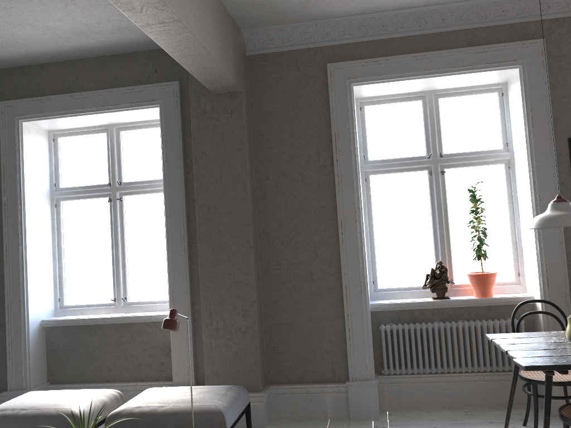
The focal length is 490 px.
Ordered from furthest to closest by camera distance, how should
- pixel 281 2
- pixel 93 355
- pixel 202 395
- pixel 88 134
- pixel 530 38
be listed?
pixel 88 134
pixel 93 355
pixel 530 38
pixel 281 2
pixel 202 395

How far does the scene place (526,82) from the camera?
3.98m

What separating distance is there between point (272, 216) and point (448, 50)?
2007 mm

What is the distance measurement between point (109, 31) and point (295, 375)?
3.24 m

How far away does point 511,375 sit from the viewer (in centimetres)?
407

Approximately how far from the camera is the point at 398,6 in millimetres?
3956

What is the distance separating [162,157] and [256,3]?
156 centimetres

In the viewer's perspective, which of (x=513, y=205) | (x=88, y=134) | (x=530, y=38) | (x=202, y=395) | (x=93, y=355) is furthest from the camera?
(x=88, y=134)

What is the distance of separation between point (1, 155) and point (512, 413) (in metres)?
5.00

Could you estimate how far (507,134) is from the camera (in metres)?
4.38

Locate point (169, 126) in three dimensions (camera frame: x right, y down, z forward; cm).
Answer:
(-122, -78, 438)

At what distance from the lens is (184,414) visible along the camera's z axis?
10.3 feet

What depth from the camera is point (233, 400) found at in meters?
3.35

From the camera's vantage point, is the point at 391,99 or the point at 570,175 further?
the point at 391,99

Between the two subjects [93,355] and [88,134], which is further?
[88,134]

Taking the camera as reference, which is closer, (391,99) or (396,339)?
(396,339)

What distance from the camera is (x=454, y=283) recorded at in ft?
14.3

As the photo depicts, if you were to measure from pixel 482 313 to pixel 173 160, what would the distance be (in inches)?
117

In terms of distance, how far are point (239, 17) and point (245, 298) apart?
7.44 ft

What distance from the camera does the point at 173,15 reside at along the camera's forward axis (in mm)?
2749

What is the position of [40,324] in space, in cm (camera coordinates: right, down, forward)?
(-251, 104, 465)

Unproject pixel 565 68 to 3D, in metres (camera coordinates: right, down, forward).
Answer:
(2.08, -1.17, 3.97)

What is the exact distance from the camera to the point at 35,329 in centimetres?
457
